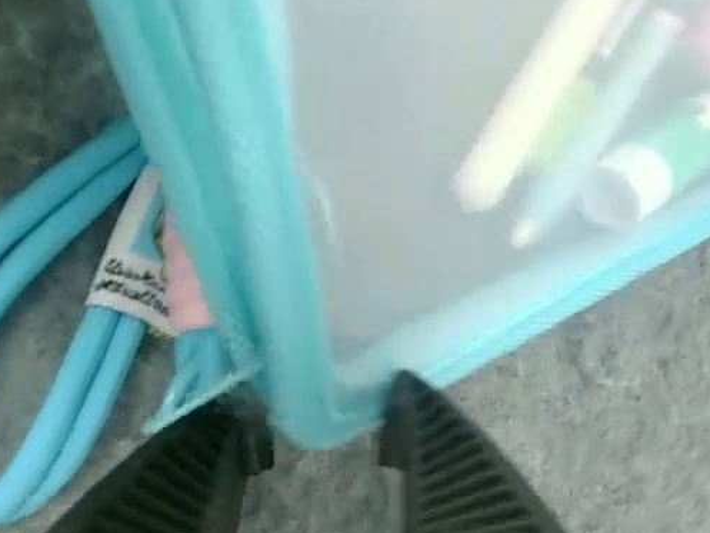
- closer: the spot at pixel (x=145, y=346) or the spot at pixel (x=617, y=347): spot at pixel (x=145, y=346)
- the spot at pixel (x=392, y=312) distance from lens (inches): 5.9
- the stationery at (x=609, y=105) z-depth (inches): 7.0
